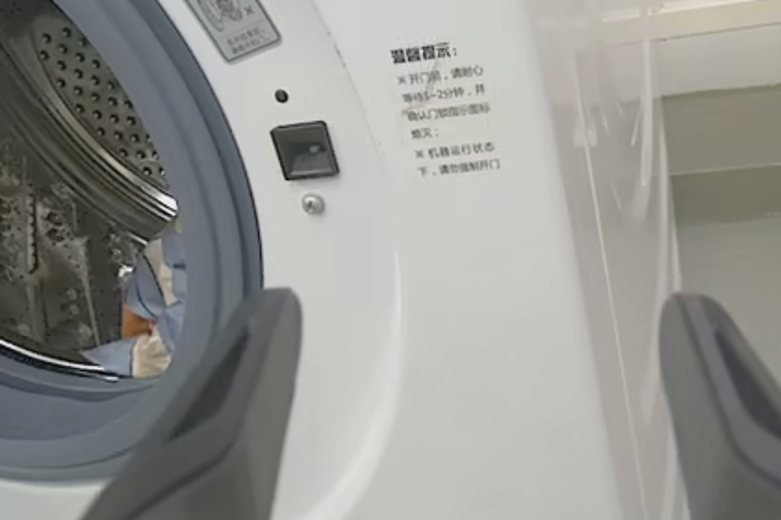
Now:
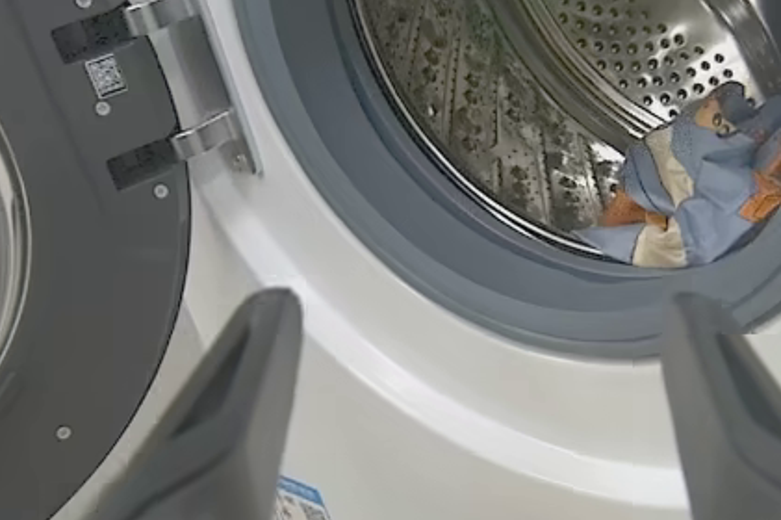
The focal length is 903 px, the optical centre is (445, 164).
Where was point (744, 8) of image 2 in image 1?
hidden
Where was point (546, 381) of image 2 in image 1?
[49, 514]
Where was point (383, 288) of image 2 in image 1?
out of view
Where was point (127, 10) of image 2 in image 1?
out of view
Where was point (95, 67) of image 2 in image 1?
out of view
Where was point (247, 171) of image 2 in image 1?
out of view
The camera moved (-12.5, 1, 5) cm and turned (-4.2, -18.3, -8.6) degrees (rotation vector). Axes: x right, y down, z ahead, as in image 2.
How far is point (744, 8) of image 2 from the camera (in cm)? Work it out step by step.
In image 1: hidden, so can't triangulate
Depth ≈ 64.7 cm
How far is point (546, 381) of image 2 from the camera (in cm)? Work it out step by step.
In image 1: (49, 514)
Lens distortion: small
With the camera's turn undone = (49, 514) rotated by (4.2, 18.3, 8.6) degrees = (327, 378)
Shift in x = 327 − 546 = -219 px
Pixels from centre = 327 − 445 = -118 px
Depth = (focal length × move right − pixels from centre × move ahead) / shift = (903 × (-12.5) − (-118) × 5) / (-219) = (-11287.5 − (-590)) / (-219) = -10697.5 / (-219) = 48.8 cm
